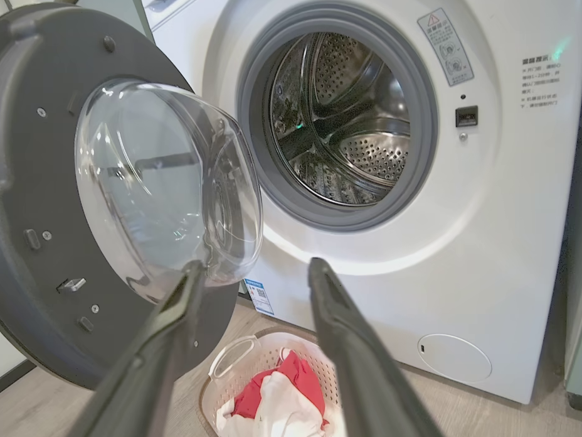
Input: Which one's nearer, the surface at 442,97 or the surface at 158,93?
a: the surface at 442,97
b: the surface at 158,93
Output: b: the surface at 158,93
Input: Quick one: depth of the surface at 29,231?
a: 20.1 cm
b: 10.5 cm
Output: a: 20.1 cm
Input: Which is nearer in depth, the surface at 9,382 or the surface at 436,27?
a: the surface at 436,27
b: the surface at 9,382
Output: a: the surface at 436,27
Input: Need depth of the surface at 275,216 from the camera.
a: 21.7 cm
b: 63.8 cm
c: 37.2 cm
Output: b: 63.8 cm
Input: How far apart are the surface at 29,231 and the surface at 158,93 in real space, point to point?
a: 11.2 cm
b: 20.0 cm
Output: b: 20.0 cm
Input: Please tell me the depth of the surface at 212,28 as seen from the camera.
a: 79.4 cm
b: 47.5 cm
c: 28.4 cm
d: 132.8 cm
Output: b: 47.5 cm
Input: Please give distance of the surface at 442,97 from the surface at 9,382.
a: 134.5 cm
b: 253.2 cm
Output: a: 134.5 cm
